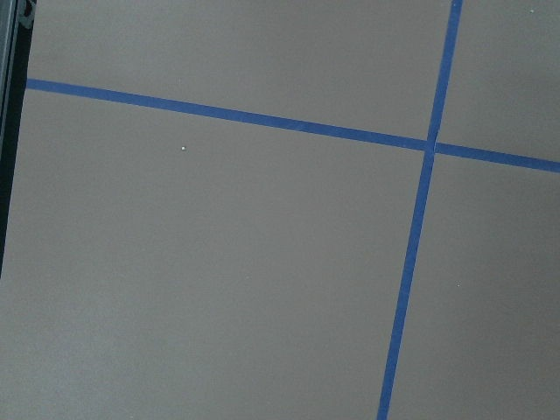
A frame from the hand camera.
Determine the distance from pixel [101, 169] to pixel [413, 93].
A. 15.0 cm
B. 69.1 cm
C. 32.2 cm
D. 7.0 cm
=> C
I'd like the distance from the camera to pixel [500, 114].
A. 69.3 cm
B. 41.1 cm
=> B
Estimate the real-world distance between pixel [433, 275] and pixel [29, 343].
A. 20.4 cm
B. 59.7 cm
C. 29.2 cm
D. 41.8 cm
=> D
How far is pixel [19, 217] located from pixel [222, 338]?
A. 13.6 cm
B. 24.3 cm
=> B
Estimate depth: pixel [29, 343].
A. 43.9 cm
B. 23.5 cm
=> A
